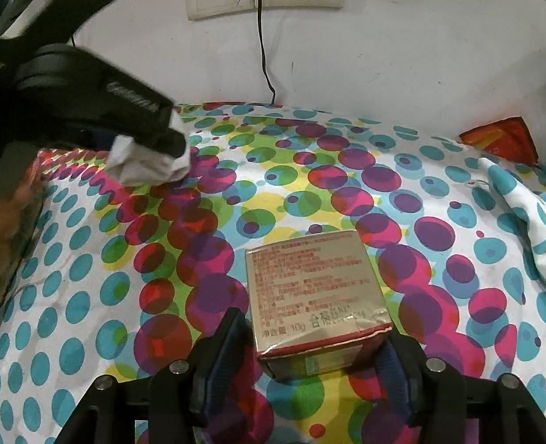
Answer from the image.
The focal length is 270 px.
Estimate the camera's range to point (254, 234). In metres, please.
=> 0.161
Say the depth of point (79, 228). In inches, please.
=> 7.4
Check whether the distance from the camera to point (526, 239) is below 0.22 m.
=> yes
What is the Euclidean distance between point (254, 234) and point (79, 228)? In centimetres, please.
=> 15.7
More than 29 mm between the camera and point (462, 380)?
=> yes
